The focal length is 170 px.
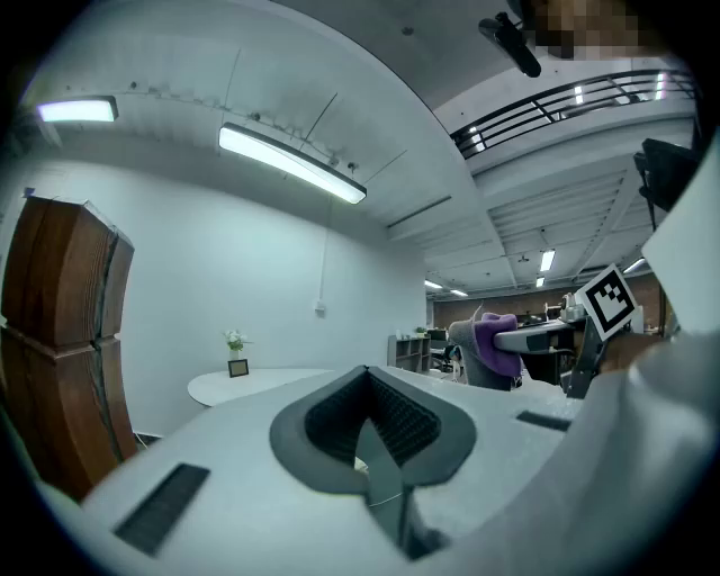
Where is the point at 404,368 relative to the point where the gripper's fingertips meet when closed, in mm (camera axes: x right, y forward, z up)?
(597, 2065, -1076)

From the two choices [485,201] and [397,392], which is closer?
[397,392]

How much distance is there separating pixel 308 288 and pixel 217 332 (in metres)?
0.86

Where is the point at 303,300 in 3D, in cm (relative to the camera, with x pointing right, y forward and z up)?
(-53.3, 152.8, -13.1)

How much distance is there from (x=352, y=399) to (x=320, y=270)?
165.1cm

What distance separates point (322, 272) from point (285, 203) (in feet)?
2.64

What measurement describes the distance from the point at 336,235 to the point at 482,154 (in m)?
1.77

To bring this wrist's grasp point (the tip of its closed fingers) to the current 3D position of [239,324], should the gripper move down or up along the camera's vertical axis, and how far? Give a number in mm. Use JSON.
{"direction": "down", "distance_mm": 246}

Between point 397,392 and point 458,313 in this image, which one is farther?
point 458,313

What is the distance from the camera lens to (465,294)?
434.4cm

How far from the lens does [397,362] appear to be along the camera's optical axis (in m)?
2.04

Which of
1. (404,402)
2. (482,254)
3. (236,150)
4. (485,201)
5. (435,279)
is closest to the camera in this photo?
(404,402)

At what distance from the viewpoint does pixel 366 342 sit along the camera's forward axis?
6.230 ft

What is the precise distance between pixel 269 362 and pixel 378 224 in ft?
6.93

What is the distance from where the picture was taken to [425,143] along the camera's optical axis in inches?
41.11

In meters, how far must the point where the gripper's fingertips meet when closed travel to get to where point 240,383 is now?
1.21

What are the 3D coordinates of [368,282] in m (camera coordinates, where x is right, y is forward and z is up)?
(0.095, 2.043, 0.047)

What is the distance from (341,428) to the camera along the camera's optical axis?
7.5 centimetres

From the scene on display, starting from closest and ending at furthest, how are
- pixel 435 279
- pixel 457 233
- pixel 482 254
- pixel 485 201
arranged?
pixel 485 201 → pixel 457 233 → pixel 482 254 → pixel 435 279

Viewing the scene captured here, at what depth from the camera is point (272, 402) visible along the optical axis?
0.209 feet

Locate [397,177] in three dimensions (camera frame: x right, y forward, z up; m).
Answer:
(0.370, 1.508, 1.098)

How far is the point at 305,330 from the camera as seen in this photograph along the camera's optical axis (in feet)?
4.92

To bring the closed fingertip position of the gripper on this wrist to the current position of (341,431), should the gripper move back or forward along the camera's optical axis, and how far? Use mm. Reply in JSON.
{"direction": "back", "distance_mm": 35}

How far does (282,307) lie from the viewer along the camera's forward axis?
1404 millimetres

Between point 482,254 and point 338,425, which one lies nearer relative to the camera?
point 338,425

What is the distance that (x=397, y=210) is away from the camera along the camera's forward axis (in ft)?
6.70

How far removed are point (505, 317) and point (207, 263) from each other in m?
1.66
